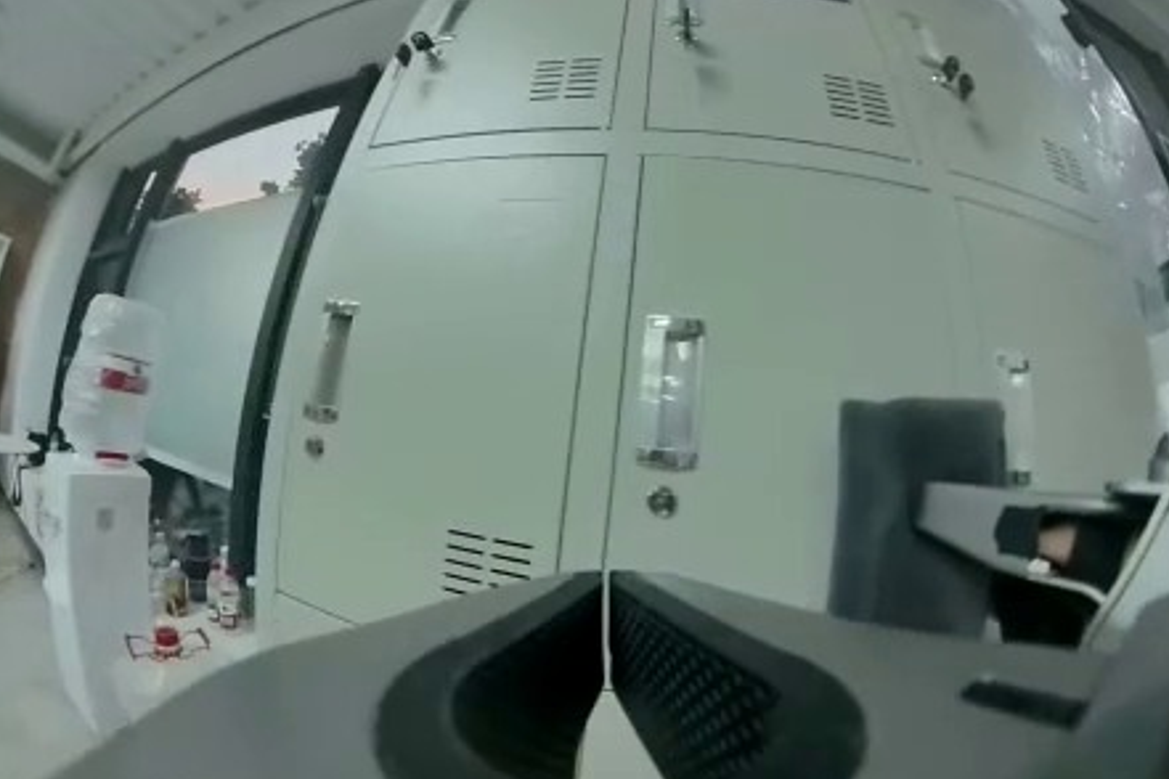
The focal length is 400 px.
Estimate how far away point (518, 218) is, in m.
0.32
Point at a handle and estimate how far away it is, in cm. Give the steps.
Position in the image: (674, 343)
Opposite edges: (664, 467), (675, 319)
Span in pixels = √((675 - 664)² + (467 - 319)²) = 148 px
True span ≈ 10.5 cm
Depth = focal length · true span / span in pixels = 400 · 10.5 / 148 = 28.4 cm
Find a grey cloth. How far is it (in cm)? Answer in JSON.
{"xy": [897, 578], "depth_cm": 15.5}
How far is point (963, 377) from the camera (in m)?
0.25
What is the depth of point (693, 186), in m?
0.30
